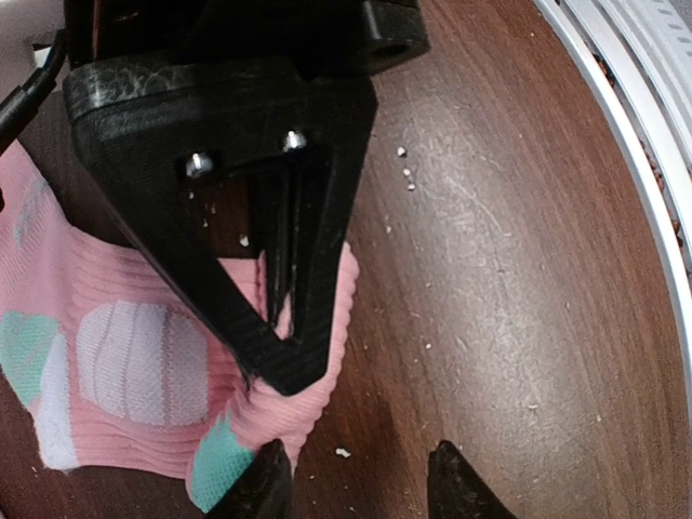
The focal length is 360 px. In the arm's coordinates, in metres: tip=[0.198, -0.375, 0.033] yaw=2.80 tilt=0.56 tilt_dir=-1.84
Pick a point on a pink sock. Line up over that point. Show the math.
Pink sock: pixel (125, 384)
Where the gripper would land: (362, 433)
Offset right in the image ≈ -0.080 m
Offset up in the image ≈ 0.015 m
Image right, in the arm's axes = (cos(yaw), sin(yaw)) = (cos(2.80), sin(2.80)) = (-0.942, 0.335)
Image up, in the arm's axes = (-sin(yaw), cos(yaw)) = (-0.335, -0.942)
Move = offset right × image right + offset up × image up = -0.080 × (-0.942, 0.335) + 0.015 × (-0.335, -0.942) = (0.070, -0.041) m
New position = tip + move = (0.198, -0.375) + (0.070, -0.041) = (0.268, -0.416) m
Distance to move = √(0.070² + (-0.041)²) = 0.081 m
Lined up before moving (within 0.02 m)? 0.081 ≥ 0.02, so no
